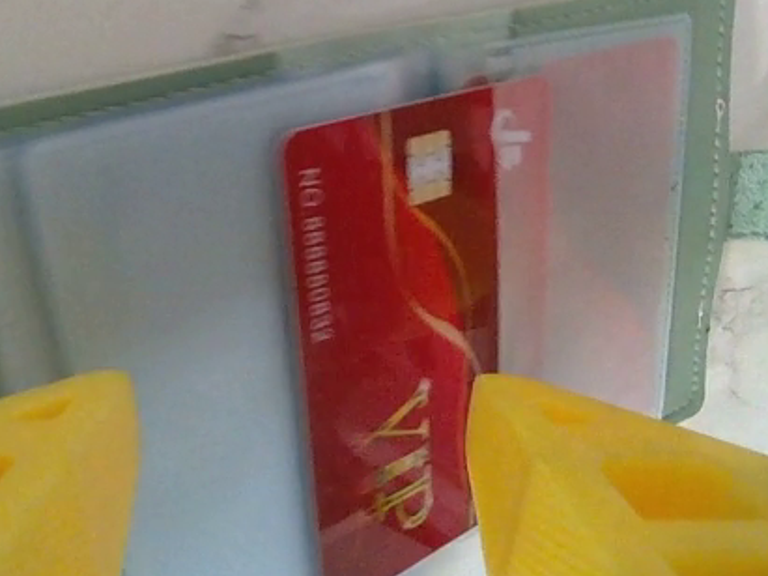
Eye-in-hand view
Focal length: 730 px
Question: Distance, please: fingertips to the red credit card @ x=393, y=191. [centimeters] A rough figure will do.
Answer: 4

